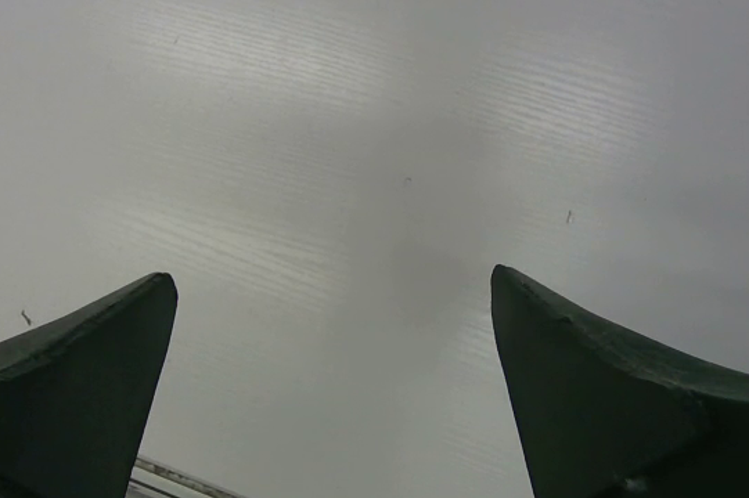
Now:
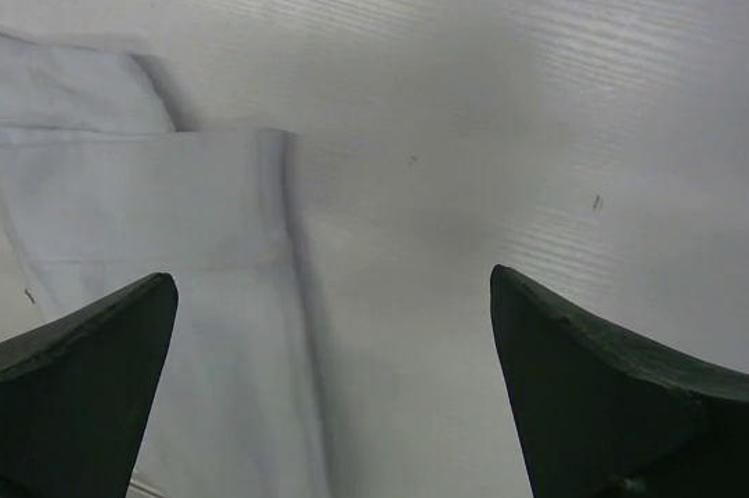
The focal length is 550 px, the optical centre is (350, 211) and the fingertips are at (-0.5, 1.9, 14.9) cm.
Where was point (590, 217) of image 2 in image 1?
[564, 230]
